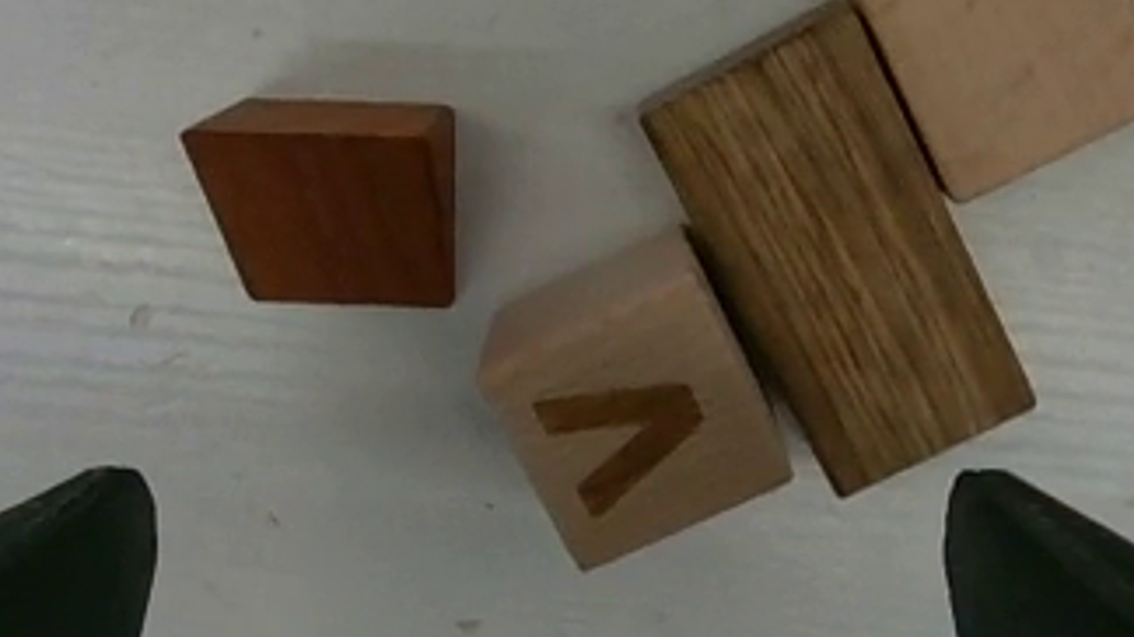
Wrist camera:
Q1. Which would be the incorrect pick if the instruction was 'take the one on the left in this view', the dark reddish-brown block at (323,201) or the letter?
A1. The letter.

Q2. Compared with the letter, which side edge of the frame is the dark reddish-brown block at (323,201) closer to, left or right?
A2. Left.

